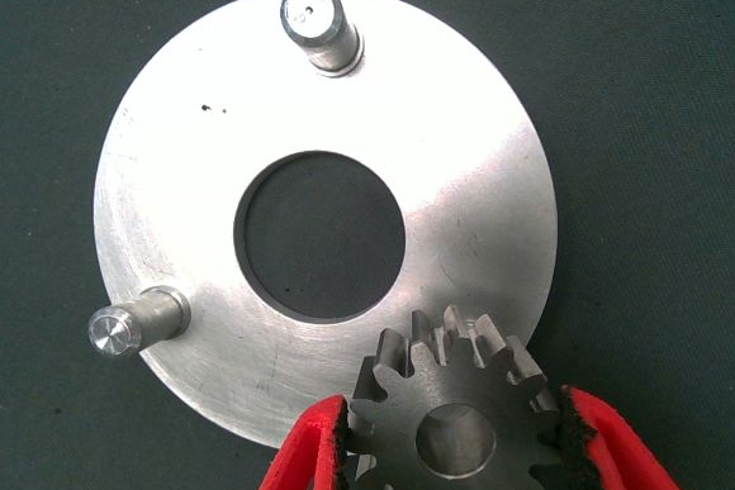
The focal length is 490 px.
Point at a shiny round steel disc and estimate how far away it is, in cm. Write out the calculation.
Pixel: (230, 101)
Edge pixels: (106, 287), (524, 110)
Apparent size = √((524 - 106)² + (287 - 110)²) = 454 px
Physical size ≈ 13.0 cm
Distance from the camera = focal length × physical size / apparent size = 490 × 13.0 / 454 = 14.0 cm
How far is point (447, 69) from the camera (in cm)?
13.0
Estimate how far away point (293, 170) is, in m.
0.143
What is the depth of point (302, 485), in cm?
8.1
